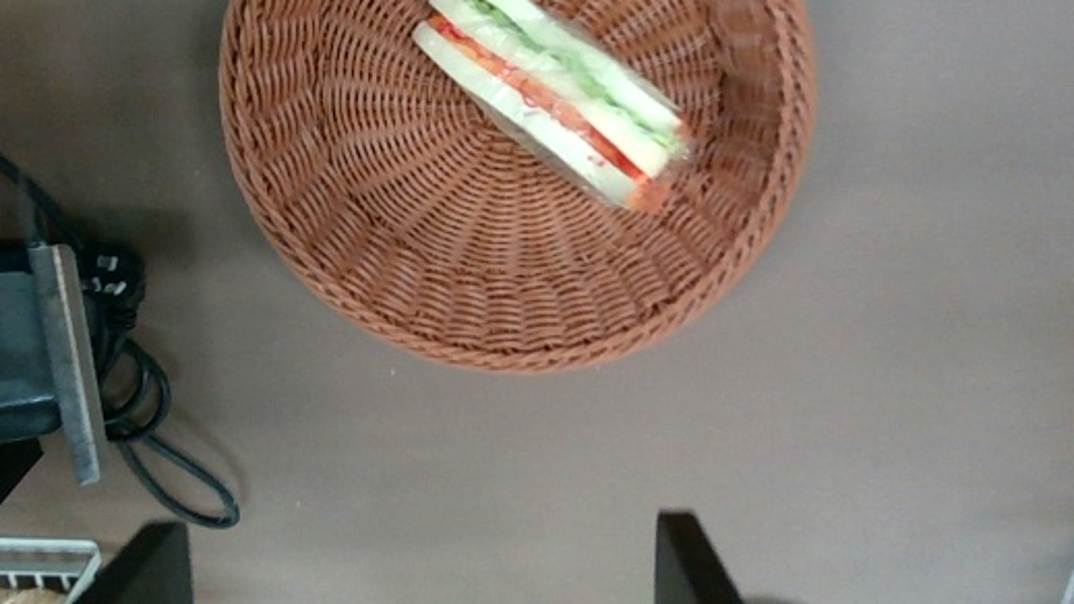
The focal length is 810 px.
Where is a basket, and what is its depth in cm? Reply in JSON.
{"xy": [361, 199], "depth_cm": 46.1}
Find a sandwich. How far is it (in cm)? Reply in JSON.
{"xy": [553, 87], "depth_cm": 35.0}
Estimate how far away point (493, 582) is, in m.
0.607
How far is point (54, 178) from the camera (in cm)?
47.0
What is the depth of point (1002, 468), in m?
0.557
